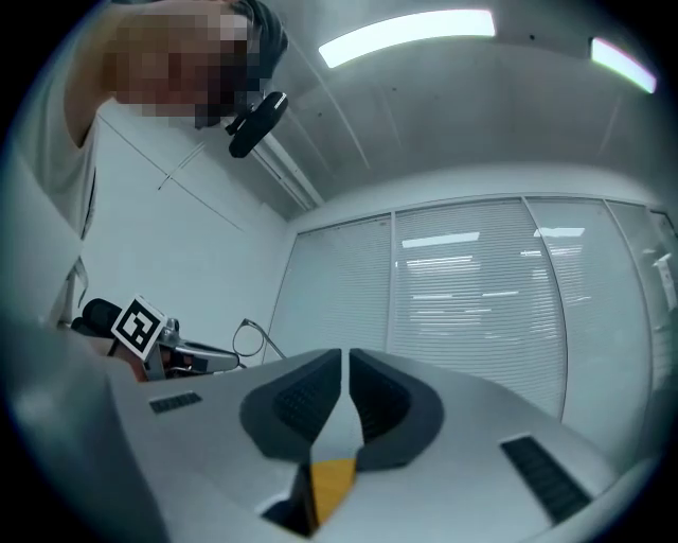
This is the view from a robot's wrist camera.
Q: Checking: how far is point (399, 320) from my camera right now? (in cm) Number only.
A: 89.5
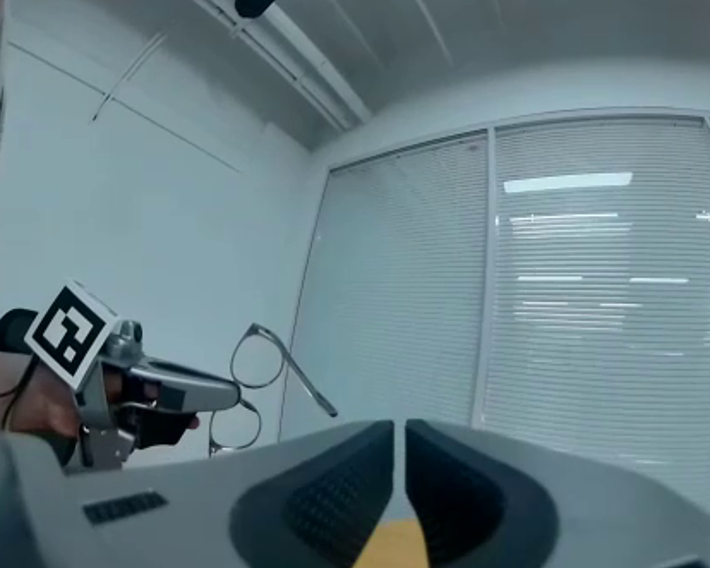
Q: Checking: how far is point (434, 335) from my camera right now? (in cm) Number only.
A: 98.0
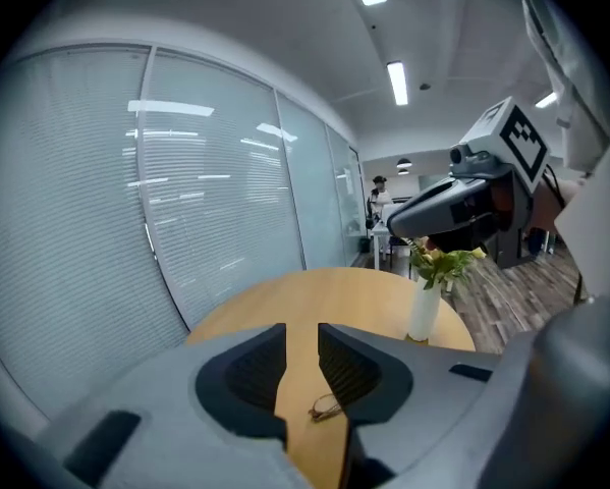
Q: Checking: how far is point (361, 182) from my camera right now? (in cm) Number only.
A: 342.1
